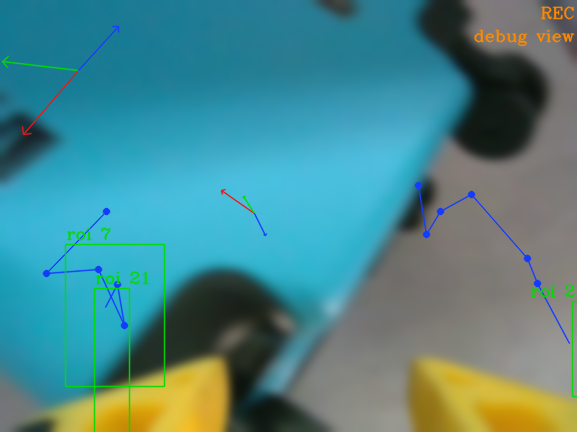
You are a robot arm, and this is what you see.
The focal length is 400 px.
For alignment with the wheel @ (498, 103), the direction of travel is right.
